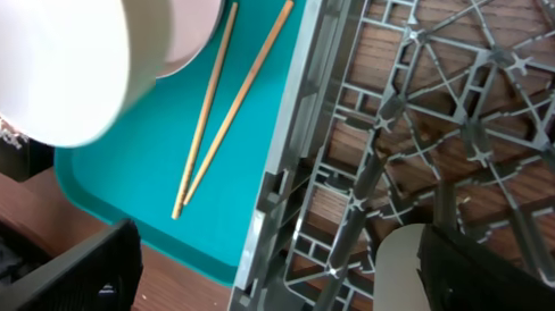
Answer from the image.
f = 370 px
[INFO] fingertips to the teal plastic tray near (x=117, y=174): 398mm.
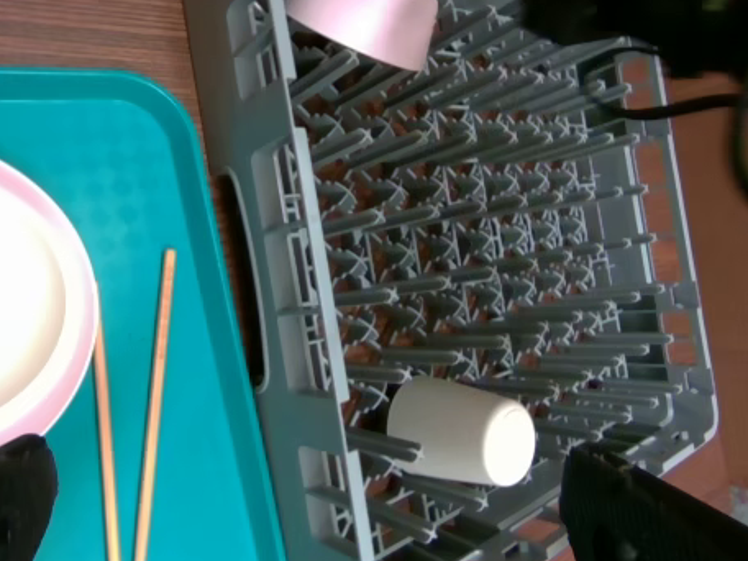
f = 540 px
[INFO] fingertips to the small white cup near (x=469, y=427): 289mm.
